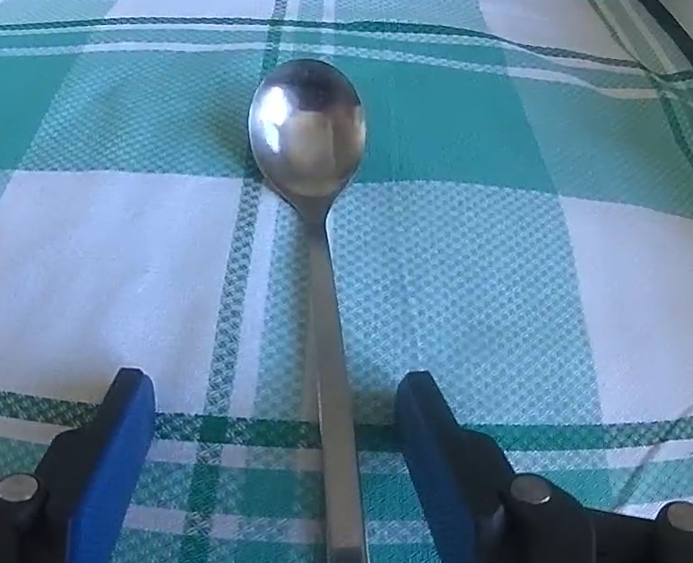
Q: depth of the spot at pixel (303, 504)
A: The camera is separated from the spot at pixel (303, 504) by 11.2 cm.
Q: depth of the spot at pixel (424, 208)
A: The camera is separated from the spot at pixel (424, 208) by 16.2 cm.
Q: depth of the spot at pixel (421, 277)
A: The camera is separated from the spot at pixel (421, 277) by 14.9 cm.
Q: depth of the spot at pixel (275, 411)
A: The camera is separated from the spot at pixel (275, 411) by 12.3 cm.
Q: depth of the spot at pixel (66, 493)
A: The camera is separated from the spot at pixel (66, 493) by 7.2 cm.
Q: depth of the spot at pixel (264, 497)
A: The camera is separated from the spot at pixel (264, 497) by 11.1 cm.
